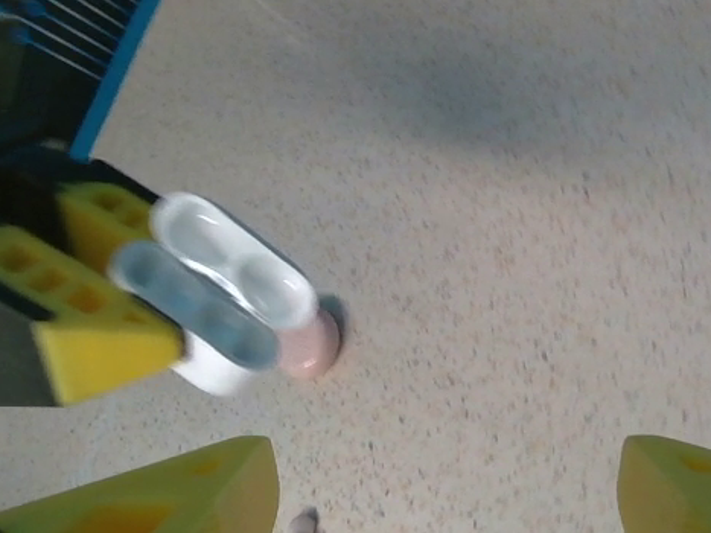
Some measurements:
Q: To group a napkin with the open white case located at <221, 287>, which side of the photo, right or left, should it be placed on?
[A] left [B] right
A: A
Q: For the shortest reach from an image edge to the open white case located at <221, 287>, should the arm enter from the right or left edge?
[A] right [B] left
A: B
